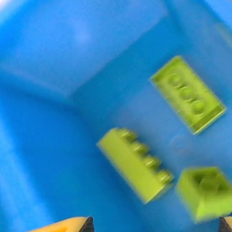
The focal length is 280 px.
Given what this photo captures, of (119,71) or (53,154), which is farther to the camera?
(119,71)

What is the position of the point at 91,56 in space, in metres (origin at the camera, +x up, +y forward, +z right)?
(0.054, 0.262, -0.022)

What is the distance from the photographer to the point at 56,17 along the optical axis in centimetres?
21.1

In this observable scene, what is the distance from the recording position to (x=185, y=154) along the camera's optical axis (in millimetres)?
234

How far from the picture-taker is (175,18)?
238 millimetres

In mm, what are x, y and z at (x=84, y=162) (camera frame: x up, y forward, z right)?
(-37, 227, -24)

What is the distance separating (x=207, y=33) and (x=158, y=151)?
0.11 metres

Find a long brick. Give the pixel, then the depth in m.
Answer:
[135,164], 0.217 m

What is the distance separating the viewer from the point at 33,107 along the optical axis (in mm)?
221

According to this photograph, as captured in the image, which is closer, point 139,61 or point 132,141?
point 132,141

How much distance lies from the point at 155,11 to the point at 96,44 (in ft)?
0.20

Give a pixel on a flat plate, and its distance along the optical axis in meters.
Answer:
(188, 94), 0.232 meters

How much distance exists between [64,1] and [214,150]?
161 mm

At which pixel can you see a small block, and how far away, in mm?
[208, 193], 181 mm

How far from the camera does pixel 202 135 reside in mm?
230

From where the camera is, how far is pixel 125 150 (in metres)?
0.22

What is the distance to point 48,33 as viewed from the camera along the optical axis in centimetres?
21.9

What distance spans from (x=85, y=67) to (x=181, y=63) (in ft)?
0.30

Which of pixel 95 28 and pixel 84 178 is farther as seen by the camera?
pixel 95 28

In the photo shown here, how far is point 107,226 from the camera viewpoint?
189 mm
